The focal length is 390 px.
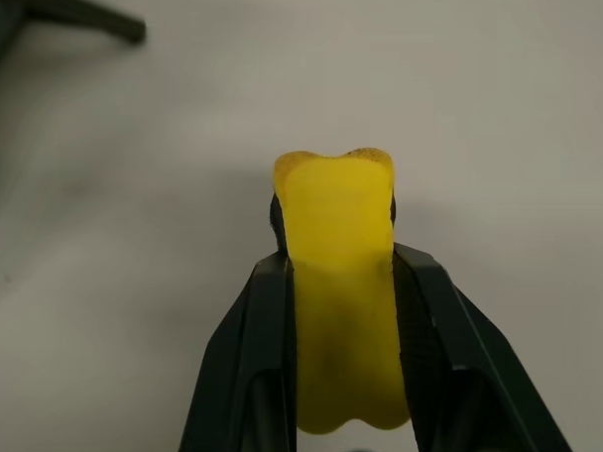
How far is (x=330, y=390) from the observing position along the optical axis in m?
0.09

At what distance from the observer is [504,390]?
0.06m

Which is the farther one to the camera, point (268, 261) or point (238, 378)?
point (268, 261)

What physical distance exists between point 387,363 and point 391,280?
0.061 feet

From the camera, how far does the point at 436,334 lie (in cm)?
6.6

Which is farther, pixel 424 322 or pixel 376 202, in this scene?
pixel 376 202

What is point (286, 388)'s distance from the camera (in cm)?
6.5

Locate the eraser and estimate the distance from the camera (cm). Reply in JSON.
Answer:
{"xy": [341, 285], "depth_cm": 9.0}

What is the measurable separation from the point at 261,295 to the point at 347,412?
0.03 meters

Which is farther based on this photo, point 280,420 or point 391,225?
point 391,225

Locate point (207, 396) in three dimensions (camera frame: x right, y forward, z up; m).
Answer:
(-0.014, 0.060, -0.026)

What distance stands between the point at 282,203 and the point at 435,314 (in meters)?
0.04

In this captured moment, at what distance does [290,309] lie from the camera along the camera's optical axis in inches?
3.18

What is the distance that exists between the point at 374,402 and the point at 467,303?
0.03 metres

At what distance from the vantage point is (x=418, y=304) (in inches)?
2.99

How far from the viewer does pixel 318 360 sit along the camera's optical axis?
3.43 inches

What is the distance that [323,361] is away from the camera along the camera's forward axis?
8.7cm

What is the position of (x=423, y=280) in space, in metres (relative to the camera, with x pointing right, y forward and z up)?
(0.025, 0.079, -0.011)
